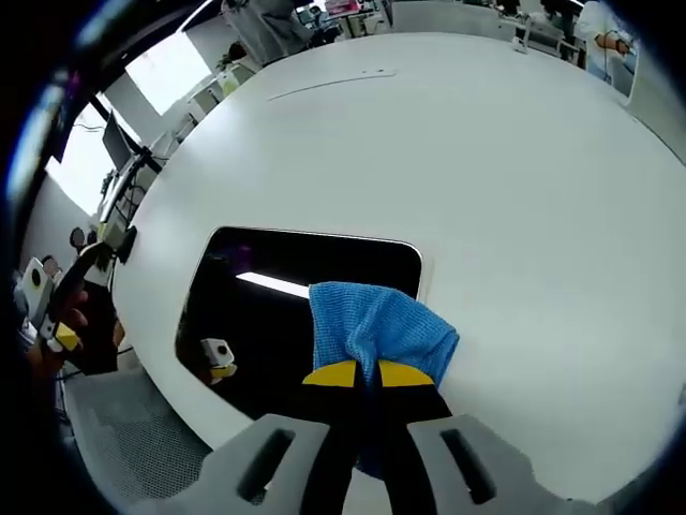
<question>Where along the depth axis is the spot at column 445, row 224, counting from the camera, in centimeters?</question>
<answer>16.0 cm, roughly.</answer>
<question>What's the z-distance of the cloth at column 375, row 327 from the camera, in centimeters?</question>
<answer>Around 11.2 cm.</answer>
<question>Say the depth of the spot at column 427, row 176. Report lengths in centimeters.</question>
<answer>Approximately 18.3 cm.</answer>
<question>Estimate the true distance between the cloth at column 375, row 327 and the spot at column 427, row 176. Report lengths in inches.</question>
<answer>roughly 5.5 in</answer>
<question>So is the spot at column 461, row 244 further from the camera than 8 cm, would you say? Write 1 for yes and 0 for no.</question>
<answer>1</answer>
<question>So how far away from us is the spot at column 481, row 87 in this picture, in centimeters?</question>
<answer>23.6 cm or so.</answer>
